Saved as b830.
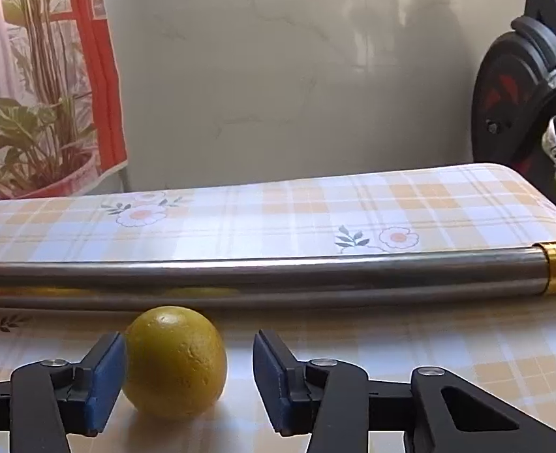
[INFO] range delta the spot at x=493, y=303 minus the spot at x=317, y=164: -1158 millimetres.
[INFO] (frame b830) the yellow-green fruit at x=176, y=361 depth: 178 millimetres.
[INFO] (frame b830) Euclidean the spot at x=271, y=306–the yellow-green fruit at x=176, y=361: 79 millimetres.
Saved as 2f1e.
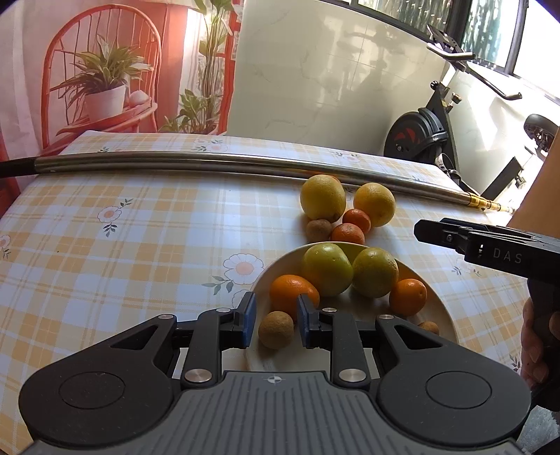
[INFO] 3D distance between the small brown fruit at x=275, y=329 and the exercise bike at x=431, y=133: 1273 millimetres.
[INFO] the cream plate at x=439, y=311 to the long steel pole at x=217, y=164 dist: 333 millimetres.
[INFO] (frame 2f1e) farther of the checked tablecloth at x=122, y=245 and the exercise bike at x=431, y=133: The exercise bike.
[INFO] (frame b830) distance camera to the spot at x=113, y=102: 1123 millimetres.
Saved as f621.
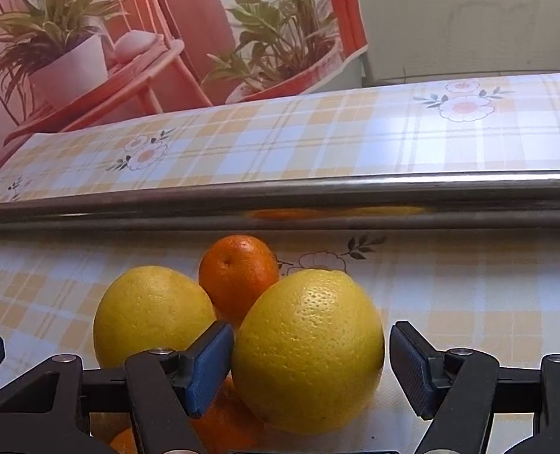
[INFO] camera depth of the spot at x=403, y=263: 208 millimetres.
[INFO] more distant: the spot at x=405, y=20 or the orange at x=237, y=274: The spot at x=405, y=20.
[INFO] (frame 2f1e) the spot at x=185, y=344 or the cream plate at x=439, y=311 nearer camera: The spot at x=185, y=344.
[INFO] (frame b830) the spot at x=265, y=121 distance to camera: 1341 millimetres.
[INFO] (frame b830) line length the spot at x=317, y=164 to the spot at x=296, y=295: 1190 millimetres.
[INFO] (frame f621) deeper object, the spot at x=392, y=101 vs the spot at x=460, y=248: The spot at x=392, y=101.
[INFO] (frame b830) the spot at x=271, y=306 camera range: 249 millimetres.
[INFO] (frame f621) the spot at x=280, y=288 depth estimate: 136 millimetres.
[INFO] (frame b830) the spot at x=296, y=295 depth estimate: 246 millimetres.
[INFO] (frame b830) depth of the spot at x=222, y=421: 195 millimetres.
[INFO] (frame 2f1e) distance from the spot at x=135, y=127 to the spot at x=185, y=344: 805 millimetres.
